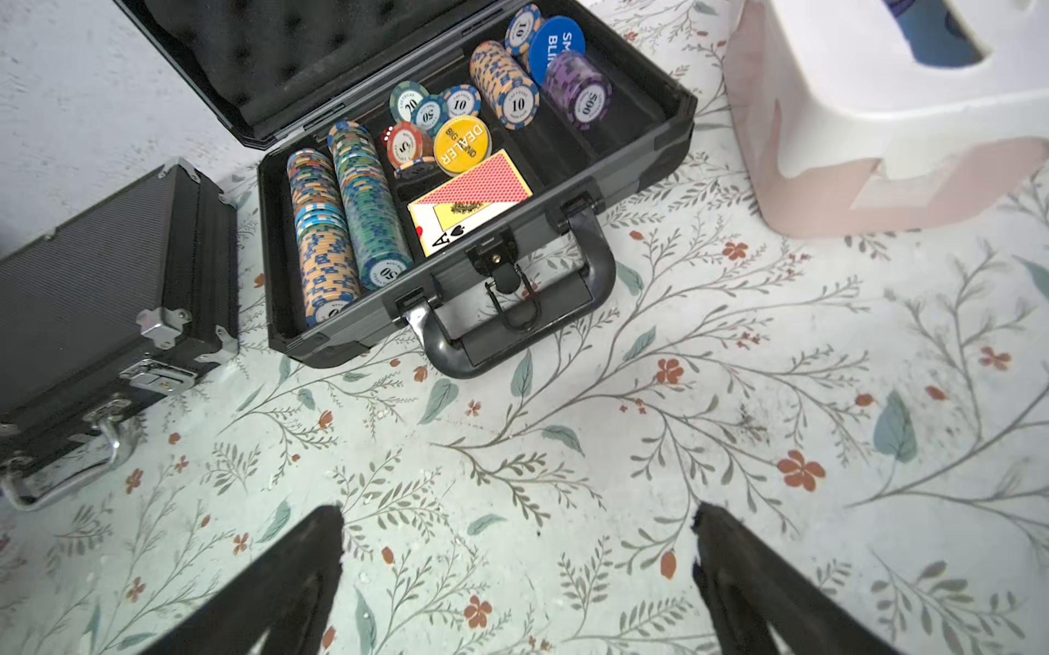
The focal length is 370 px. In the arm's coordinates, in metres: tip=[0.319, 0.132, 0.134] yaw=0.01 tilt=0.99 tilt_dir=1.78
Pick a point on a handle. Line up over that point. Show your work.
Handle: at (464, 356)
Spot straight below the gripper: (587, 531)
Gap right in the picture ≈ -0.069 m
Gap up in the picture ≈ 0.094 m
Picture right, in the arm's axes = (cos(yaw), sin(yaw)) = (cos(0.01), sin(0.01)) = (1.000, 0.010)
Picture up, in the arm's axes = (-sin(yaw), cos(yaw)) = (-0.010, 1.000)
Move = gap right × picture right + gap up × picture up = -0.069 × (1.000, 0.010) + 0.094 × (-0.010, 1.000) = (-0.070, 0.093) m
New position = tip + move = (0.319, 0.132) + (-0.070, 0.093) = (0.249, 0.225) m
Length of the move = √((-0.070)² + 0.093²) = 0.116 m
Already lined up (within 0.02 m)? 0.116 ≥ 0.02, so no
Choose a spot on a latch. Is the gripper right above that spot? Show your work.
Latch: at (154, 376)
Spot straight below the gripper: (587, 531)
Gap right in the picture ≈ -0.322 m
Gap up in the picture ≈ 0.097 m
Picture right, in the arm's axes = (cos(yaw), sin(yaw)) = (cos(0.01), sin(0.01)) = (1.000, 0.010)
Picture up, in the arm's axes = (-sin(yaw), cos(yaw)) = (-0.010, 1.000)
Move = gap right × picture right + gap up × picture up = -0.322 × (1.000, 0.010) + 0.097 × (-0.010, 1.000) = (-0.323, 0.094) m
New position = tip + move = (0.319, 0.132) + (-0.323, 0.094) = (-0.004, 0.226) m
Length of the move = √((-0.323)² + 0.094²) = 0.336 m
Lined up (within 0.02 m)? 0.336 ≥ 0.02, so no
